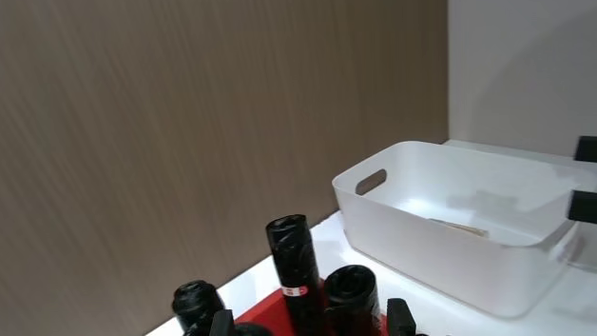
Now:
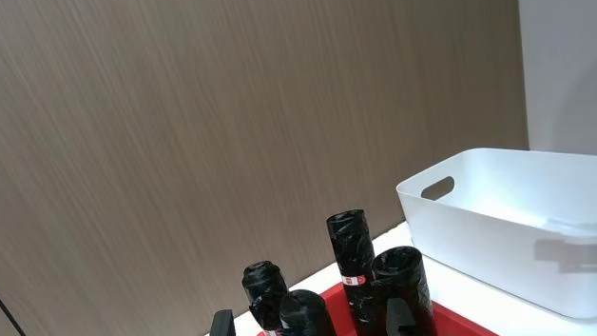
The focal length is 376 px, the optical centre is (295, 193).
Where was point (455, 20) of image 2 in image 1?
[392, 6]
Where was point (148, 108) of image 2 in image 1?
[41, 87]
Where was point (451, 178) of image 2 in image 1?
[384, 170]
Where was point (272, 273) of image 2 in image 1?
[207, 295]
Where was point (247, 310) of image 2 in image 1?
[172, 316]
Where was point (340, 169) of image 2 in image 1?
[274, 160]
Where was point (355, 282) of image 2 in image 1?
[296, 292]
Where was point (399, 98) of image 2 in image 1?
[336, 85]
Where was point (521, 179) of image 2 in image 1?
[450, 174]
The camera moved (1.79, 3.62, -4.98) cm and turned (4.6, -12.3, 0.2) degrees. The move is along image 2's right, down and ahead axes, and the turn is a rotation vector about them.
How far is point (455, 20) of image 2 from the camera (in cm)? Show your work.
In image 1: (392, 6)
Lens distortion: small
Corrected for the turn = (392, 6) rotated by (-4.6, 12.3, -0.2) degrees = (478, 28)
Disparity in x = 478 - 455 = 23 px
Pixels from centre = 478 - 295 = 183 px
Depth = (focal length * move right - pixels from centre * move ahead) / disparity = (376 * 1.79 - 183 * (-4.98)) / 23 = (673.04 - (-911.34)) / 23 = 1584.38 / 23 = 68.9 cm
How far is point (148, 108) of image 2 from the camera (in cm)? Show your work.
In image 1: (41, 87)
Lens distortion: small
Corrected for the turn = (41, 87) rotated by (-4.6, 12.3, -0.2) degrees = (148, 129)
Disparity in y = 129 - 108 = 21 px
Pixels from centre = 129 - 193 = -64 px
Depth = (focal length * move down - pixels from centre * move ahead) / disparity = (376 * 3.62 - (-64) * (-4.98)) / 21 = (1361.12 - 318.72) / 21 = 1042.4 / 21 = 49.6 cm
